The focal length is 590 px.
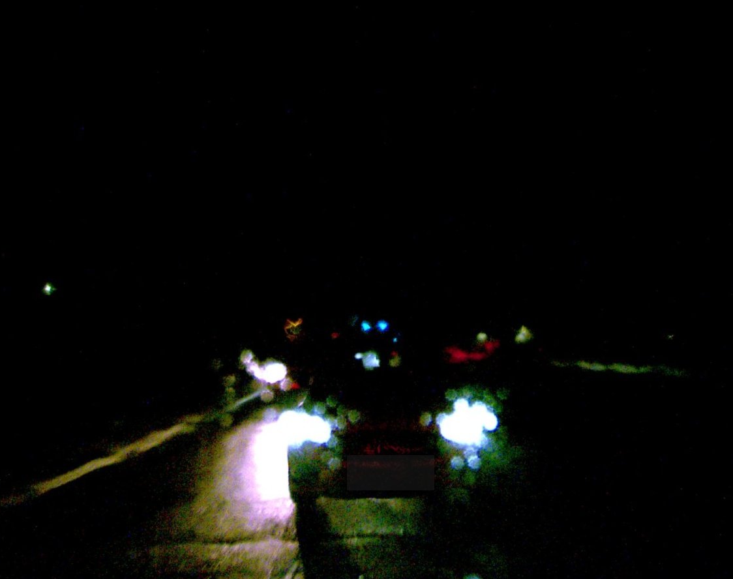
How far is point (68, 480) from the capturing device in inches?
289

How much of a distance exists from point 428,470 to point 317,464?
0.98 m

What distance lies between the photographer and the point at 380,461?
4.75 m

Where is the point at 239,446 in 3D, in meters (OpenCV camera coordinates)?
(-2.14, 2.65, 9.92)

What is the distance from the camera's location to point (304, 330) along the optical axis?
71880mm

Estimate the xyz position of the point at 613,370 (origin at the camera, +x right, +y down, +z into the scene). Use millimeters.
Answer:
(8991, 2937, 21037)

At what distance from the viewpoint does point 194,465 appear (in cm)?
850

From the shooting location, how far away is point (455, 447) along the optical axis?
17.8 feet

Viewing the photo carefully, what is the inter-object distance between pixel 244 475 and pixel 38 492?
235 cm

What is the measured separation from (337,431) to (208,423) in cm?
898

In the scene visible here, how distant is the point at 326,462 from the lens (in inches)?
191

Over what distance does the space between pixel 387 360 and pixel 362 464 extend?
6.54ft

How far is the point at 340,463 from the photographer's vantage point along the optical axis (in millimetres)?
4860

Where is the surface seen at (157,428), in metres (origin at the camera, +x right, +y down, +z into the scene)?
(-3.98, 2.64, 11.30)

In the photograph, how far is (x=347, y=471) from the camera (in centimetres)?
493

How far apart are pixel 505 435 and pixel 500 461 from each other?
2.25m

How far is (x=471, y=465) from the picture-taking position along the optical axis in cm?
526
